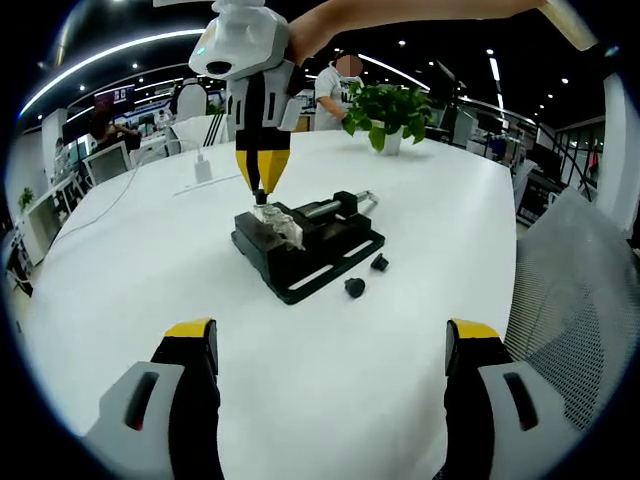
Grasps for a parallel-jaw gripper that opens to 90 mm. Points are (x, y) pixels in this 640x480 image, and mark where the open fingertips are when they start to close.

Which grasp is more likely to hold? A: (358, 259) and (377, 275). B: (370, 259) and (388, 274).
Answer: B

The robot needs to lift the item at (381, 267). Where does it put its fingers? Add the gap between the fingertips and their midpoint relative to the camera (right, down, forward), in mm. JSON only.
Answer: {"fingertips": [[362, 262], [396, 270]], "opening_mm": 39, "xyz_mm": [56, 36, 222]}

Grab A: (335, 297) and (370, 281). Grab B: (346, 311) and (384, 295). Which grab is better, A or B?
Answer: A

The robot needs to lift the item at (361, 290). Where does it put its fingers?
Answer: [[333, 285], [374, 293]]

